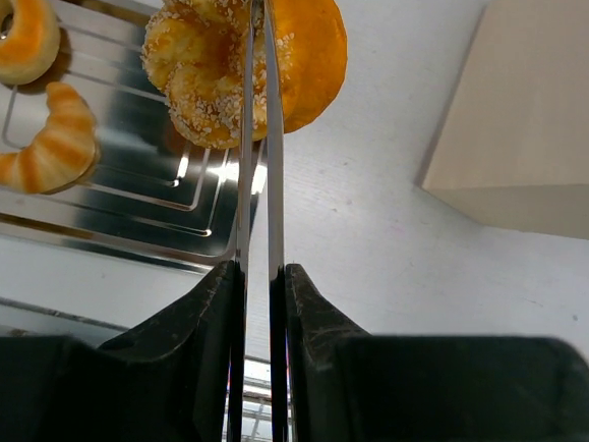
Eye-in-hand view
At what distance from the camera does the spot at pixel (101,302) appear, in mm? 408 mm.
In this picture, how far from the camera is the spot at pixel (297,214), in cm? It's 46.2 cm away.
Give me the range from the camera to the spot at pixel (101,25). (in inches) I'd say 15.7 in.
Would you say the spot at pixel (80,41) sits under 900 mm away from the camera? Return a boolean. true
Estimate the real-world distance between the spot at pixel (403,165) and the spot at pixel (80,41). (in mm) approx 381 mm
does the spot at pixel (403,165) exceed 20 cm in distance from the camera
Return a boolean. true
